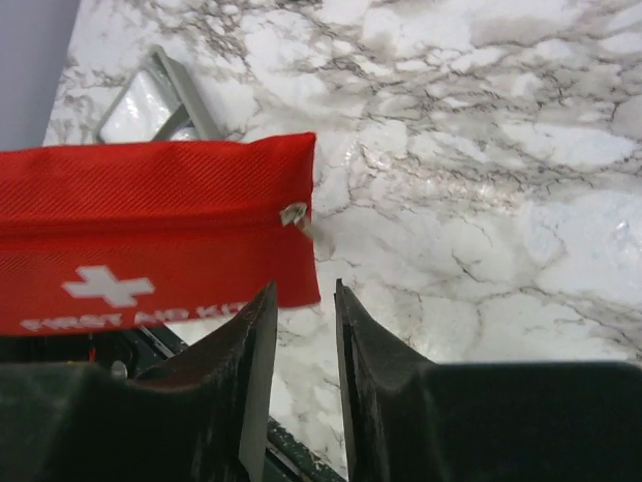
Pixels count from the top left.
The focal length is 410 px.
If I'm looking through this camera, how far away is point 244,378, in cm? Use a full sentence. The depth of point 244,378 is 8.7 cm.
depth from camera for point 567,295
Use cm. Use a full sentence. In camera coordinates, point 567,295 has a depth of 24.8 cm.
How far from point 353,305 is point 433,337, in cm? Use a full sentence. Point 433,337 and point 353,305 are 19.0 cm apart.
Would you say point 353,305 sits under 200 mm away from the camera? Yes.
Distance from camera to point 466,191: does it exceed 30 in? No.
